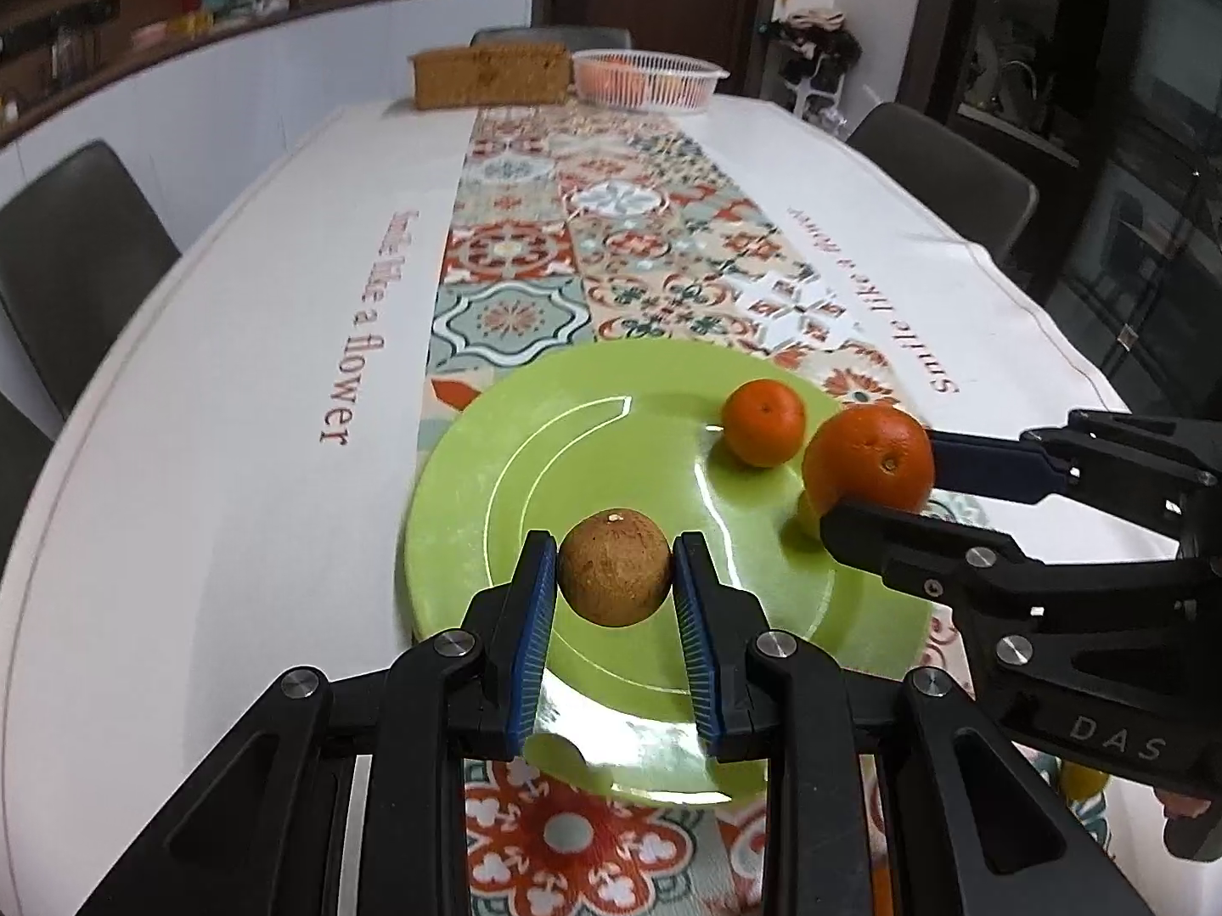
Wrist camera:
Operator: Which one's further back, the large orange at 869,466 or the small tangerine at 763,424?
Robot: The small tangerine is further.
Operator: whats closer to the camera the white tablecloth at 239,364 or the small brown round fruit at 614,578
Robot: The nearer one is the small brown round fruit.
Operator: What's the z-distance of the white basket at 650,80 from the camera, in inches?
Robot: Looks like 27.3 inches.
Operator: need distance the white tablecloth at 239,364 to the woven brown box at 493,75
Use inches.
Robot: That's roughly 25.8 inches.
